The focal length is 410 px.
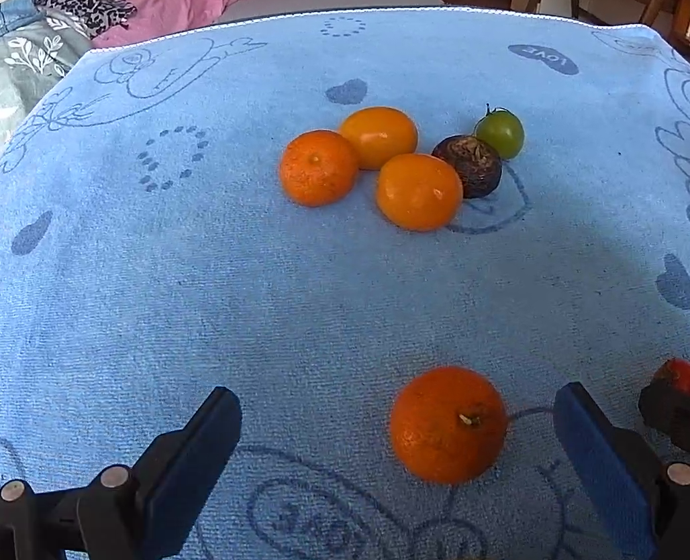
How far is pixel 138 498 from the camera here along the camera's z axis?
6.7cm

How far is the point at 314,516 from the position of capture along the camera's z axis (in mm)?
125

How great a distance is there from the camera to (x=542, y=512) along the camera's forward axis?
0.120 meters

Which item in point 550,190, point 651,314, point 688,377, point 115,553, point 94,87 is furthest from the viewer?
point 94,87

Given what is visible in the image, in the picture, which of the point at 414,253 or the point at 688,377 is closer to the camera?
the point at 688,377

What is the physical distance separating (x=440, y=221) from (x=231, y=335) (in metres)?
0.107

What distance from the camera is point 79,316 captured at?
0.173 metres

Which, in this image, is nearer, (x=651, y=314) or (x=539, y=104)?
(x=651, y=314)

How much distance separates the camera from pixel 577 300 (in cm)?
17.2

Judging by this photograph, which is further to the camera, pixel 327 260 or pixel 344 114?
pixel 344 114

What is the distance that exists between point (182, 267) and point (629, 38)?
62.0 cm

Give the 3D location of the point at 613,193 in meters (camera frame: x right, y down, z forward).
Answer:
(0.166, -0.054, 0.214)

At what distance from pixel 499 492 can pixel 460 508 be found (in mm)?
15

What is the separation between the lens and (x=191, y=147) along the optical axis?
0.246 metres

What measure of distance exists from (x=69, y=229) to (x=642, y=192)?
0.360 meters

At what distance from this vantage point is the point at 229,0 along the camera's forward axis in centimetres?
180.0

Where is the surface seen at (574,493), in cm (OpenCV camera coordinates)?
(8.3, 8.1, 12.2)

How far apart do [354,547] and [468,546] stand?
0.128 ft

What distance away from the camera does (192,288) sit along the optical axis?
0.182 metres

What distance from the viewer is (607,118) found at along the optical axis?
0.867ft

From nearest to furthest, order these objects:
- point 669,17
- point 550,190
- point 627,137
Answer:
1. point 550,190
2. point 627,137
3. point 669,17

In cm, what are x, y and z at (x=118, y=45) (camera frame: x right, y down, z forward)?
(-64.3, -62.4, 87.3)

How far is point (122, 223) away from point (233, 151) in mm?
80
